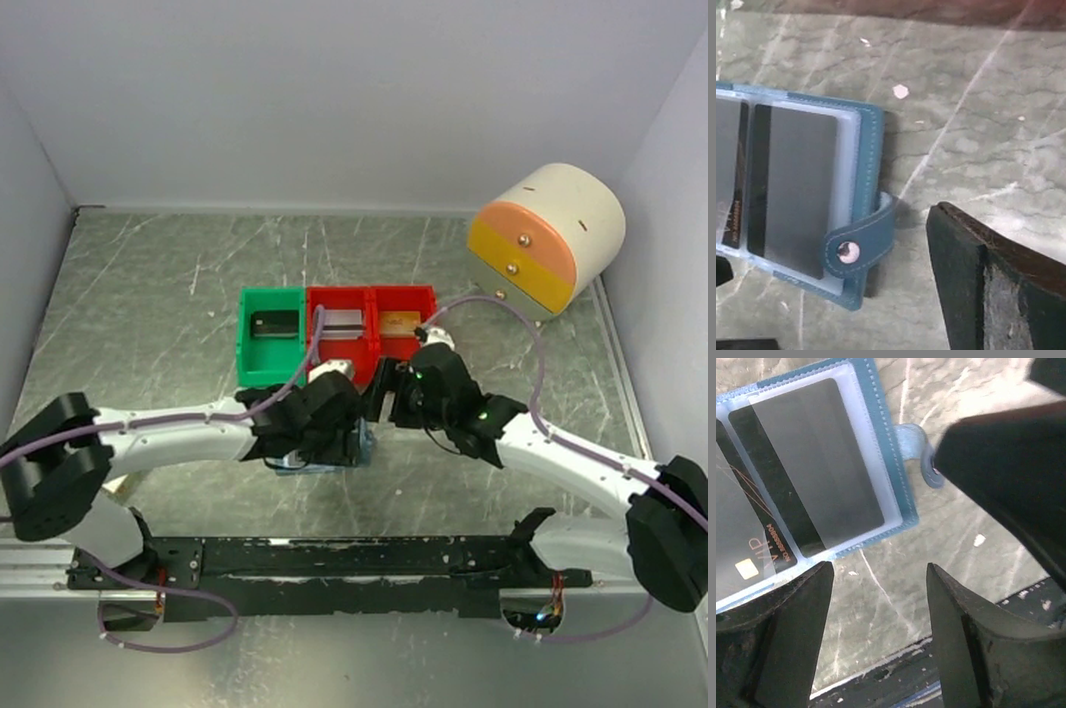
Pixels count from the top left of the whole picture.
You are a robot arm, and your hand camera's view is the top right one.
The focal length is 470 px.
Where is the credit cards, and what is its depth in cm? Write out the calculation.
Pixel: (797, 175)
Opposite edges: (782, 265), (797, 110)
Size in the image = √((797 − 782)² + (265 − 110)²) = 156 px
True size ≈ 8.5 cm
Distance = focal length × true size ÷ size in the image = 470 × 8.5 ÷ 156 = 25.6 cm
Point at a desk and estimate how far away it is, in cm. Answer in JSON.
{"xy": [1059, 98], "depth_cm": 18.7}
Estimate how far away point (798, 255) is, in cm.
25.0
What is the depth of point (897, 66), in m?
0.22
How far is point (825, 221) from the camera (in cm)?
23.9
